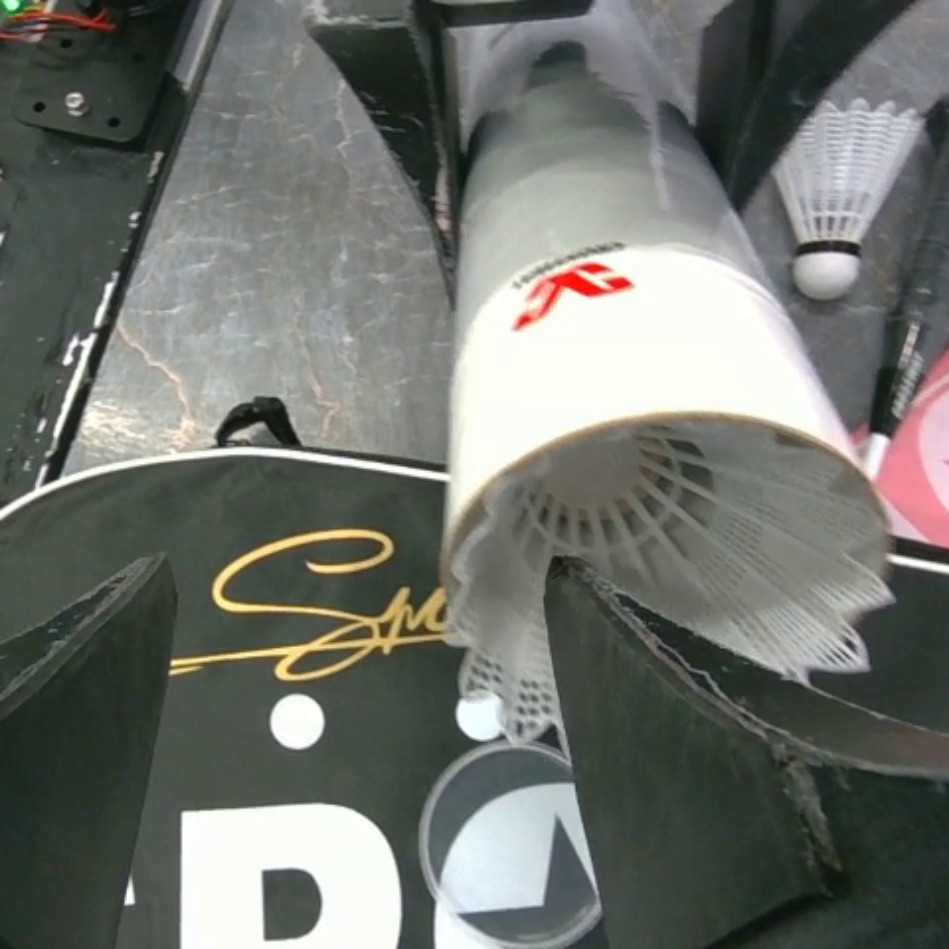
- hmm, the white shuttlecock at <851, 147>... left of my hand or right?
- Right
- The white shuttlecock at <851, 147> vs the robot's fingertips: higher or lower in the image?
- Higher
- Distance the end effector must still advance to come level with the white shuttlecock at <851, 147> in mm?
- About 262 millimeters
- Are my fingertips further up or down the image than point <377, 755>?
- Up
